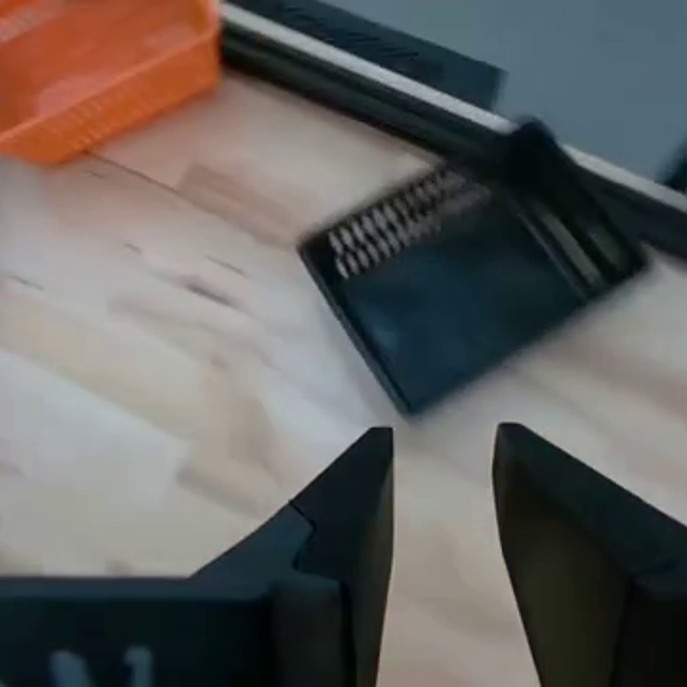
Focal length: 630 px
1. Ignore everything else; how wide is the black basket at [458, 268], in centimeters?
16.1 centimeters wide.
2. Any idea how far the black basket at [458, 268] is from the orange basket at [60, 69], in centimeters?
Roughly 29.2 centimeters.
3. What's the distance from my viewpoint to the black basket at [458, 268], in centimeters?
Depth: 38.1 centimeters.
